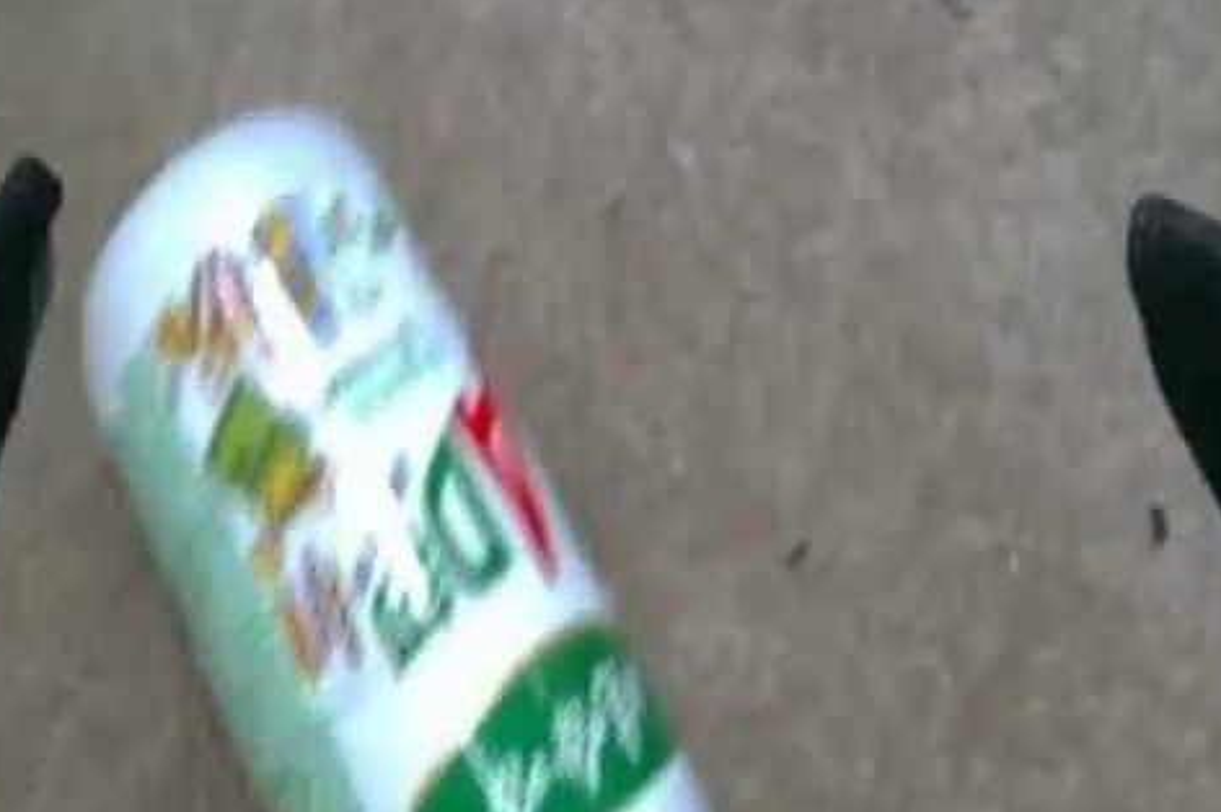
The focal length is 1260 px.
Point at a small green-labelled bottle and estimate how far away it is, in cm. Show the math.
Location: (397, 598)
Edges: (222, 711), (584, 551)
Size in pixels = √((584 − 222)² + (711 − 551)²) = 396 px
Physical size ≈ 5.1 cm
Distance = focal length × physical size / size in pixels = 1260 × 5.1 / 396 = 16.2 cm
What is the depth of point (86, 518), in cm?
20.0
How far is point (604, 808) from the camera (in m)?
0.15
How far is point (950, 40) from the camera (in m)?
0.27
